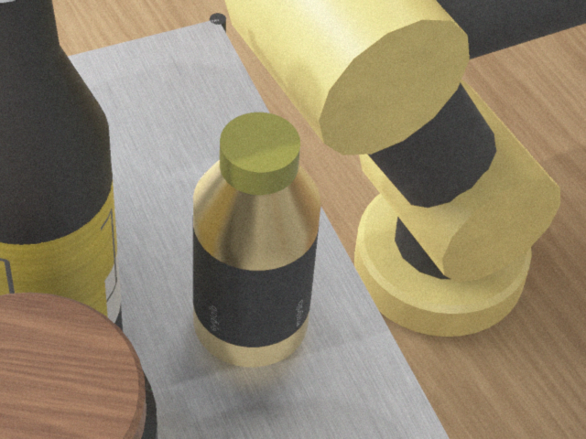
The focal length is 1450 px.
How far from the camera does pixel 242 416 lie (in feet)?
1.95

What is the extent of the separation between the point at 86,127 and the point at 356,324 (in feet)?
0.61

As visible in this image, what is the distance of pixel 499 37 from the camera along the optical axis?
2.608 ft

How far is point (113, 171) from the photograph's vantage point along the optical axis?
0.67m

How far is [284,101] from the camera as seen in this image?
1115 mm

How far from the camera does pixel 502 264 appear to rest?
3.125ft

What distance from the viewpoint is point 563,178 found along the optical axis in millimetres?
1080

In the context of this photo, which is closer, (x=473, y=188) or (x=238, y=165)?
(x=238, y=165)

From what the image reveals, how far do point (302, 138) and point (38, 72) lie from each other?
25.10 inches

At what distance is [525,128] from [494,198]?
24.1 centimetres

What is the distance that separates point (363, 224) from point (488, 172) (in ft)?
0.44

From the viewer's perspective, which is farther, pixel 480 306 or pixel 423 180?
pixel 480 306

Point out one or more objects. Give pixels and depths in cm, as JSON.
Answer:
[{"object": "bottle", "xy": [255, 243], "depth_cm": 54.7}]

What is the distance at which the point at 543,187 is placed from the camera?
0.90m

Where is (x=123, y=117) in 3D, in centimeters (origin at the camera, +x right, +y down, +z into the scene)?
(-8.2, -4.9, 69.5)

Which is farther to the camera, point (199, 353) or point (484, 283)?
point (484, 283)

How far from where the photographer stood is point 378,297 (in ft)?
3.22

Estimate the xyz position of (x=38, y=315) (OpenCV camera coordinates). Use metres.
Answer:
(-0.083, 0.032, 0.472)
